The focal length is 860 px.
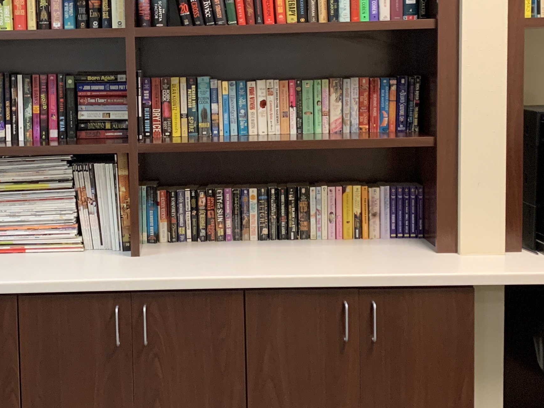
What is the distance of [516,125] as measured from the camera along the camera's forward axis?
254 cm

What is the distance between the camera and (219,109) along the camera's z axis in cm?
266

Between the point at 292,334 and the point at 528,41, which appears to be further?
the point at 528,41

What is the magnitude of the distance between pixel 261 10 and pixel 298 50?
282 millimetres

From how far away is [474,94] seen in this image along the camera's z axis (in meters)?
2.49

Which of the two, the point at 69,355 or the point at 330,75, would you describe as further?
the point at 330,75

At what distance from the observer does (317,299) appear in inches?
91.6

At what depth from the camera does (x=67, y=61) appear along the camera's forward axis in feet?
8.99

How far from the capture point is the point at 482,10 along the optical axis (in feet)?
8.05

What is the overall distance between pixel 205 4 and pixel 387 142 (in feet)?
2.20

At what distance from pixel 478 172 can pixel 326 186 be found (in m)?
0.46

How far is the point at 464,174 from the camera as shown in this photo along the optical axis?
252cm

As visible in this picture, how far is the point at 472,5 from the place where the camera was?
2450 millimetres

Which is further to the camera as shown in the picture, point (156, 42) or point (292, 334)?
point (156, 42)

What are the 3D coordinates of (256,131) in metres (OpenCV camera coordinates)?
(-0.05, -0.23, 2.69)

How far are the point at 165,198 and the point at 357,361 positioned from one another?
30.6 inches

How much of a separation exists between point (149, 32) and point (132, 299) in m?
0.75

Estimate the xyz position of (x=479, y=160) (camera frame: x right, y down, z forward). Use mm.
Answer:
(581, -128, 2522)

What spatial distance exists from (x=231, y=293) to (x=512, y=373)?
3.51ft

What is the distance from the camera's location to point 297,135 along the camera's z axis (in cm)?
270

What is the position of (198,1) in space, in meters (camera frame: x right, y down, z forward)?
(-0.22, -0.61, 2.53)
